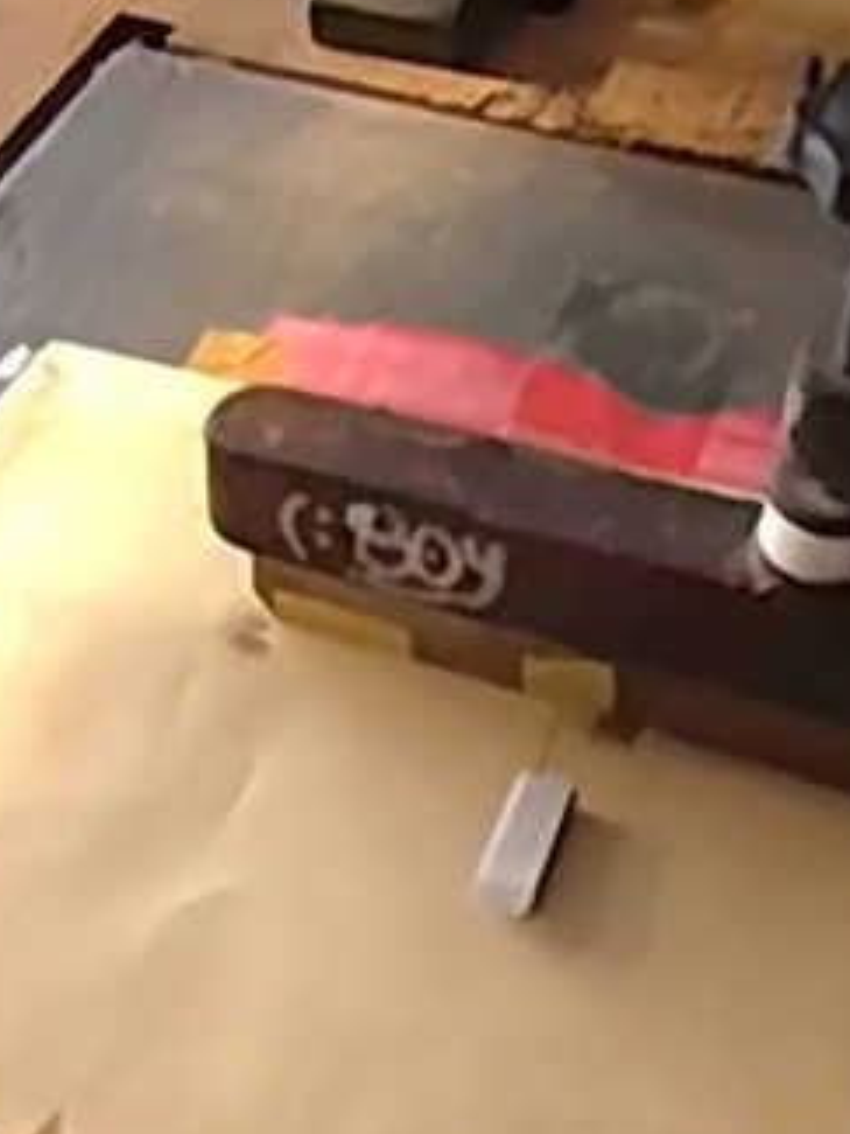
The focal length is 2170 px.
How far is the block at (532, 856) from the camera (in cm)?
42.7
